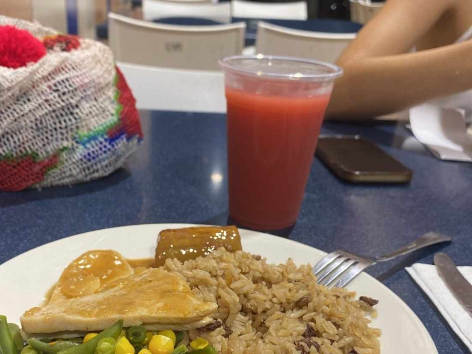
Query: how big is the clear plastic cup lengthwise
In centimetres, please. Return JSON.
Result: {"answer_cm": 11.6}
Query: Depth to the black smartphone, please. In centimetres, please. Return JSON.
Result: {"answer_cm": 63.6}
